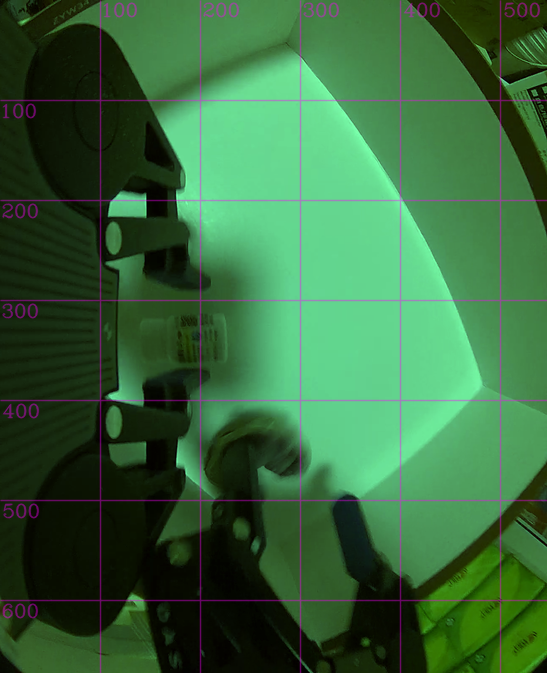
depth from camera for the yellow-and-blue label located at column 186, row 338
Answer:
Approx. 15.7cm
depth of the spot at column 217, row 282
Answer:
Approx. 18.0cm
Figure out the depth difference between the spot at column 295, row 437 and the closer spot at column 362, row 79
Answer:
Approx. 7.2cm
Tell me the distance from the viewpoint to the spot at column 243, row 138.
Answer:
Approx. 16.7cm
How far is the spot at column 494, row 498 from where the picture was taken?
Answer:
Approx. 15.7cm
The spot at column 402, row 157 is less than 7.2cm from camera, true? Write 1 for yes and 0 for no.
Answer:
0
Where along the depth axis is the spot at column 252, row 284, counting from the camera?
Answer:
Approx. 18.6cm
